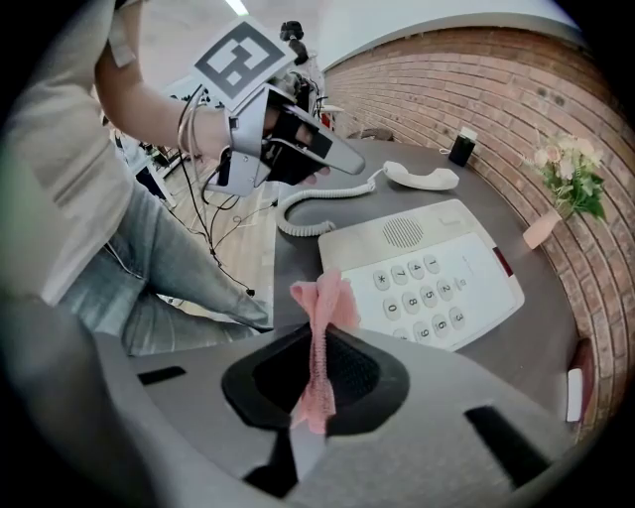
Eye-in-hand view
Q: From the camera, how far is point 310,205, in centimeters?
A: 25 cm.
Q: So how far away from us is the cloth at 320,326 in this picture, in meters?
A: 0.10 m.
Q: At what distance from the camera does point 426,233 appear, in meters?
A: 0.15 m.
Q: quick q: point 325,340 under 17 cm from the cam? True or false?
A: True.
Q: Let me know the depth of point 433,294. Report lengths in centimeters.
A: 12 cm.
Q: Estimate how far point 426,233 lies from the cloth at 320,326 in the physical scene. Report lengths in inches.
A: 6 in.
